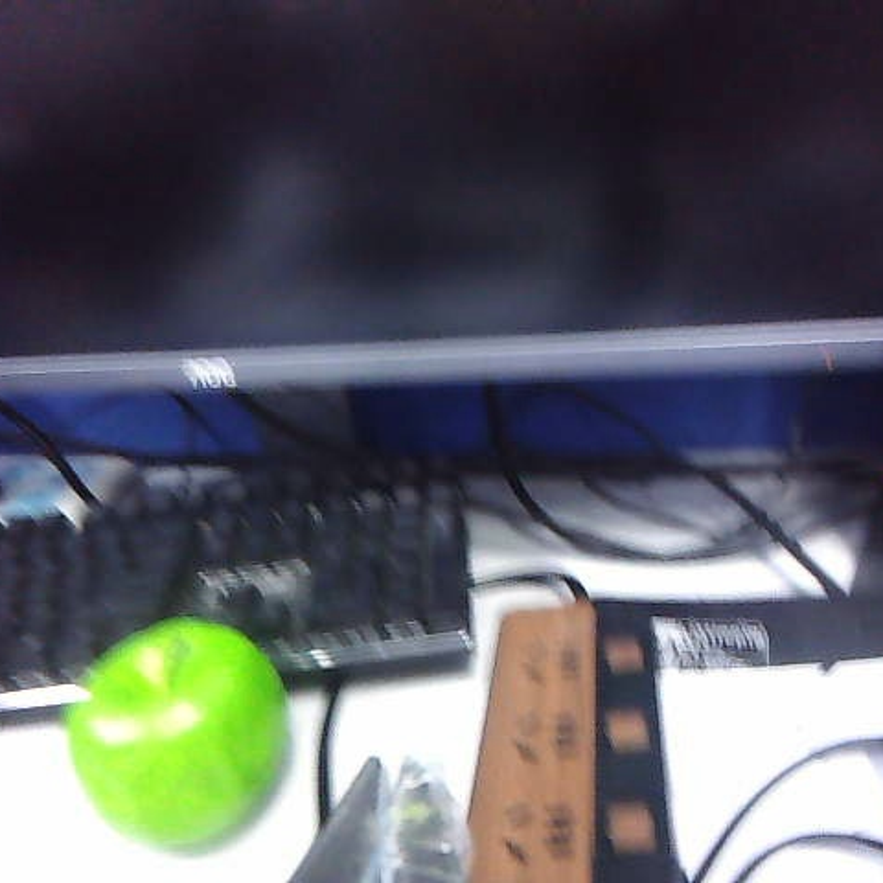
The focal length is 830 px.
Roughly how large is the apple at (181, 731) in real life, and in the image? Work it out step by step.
Physical span ≈ 8.8 cm
Edges: (125, 638), (237, 824)
Span in pixels = √((237 − 125)² + (824 − 638)²) = 217 px
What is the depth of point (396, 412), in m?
0.557
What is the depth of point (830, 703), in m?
0.350
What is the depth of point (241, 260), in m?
0.390
